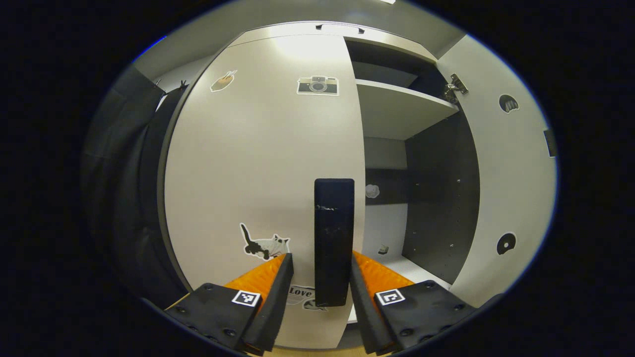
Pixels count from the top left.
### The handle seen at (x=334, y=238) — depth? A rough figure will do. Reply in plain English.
Around 0.11 m.

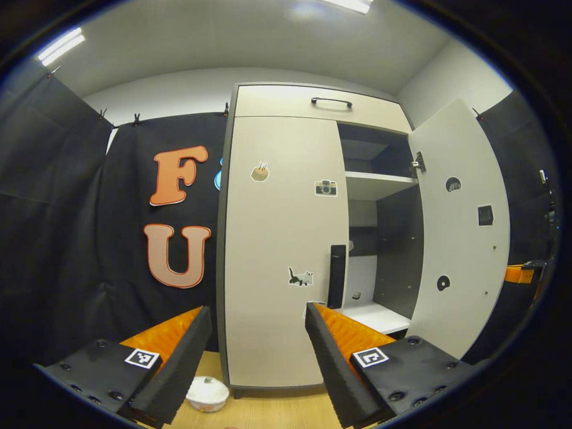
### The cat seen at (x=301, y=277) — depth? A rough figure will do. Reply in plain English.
Around 0.39 m.

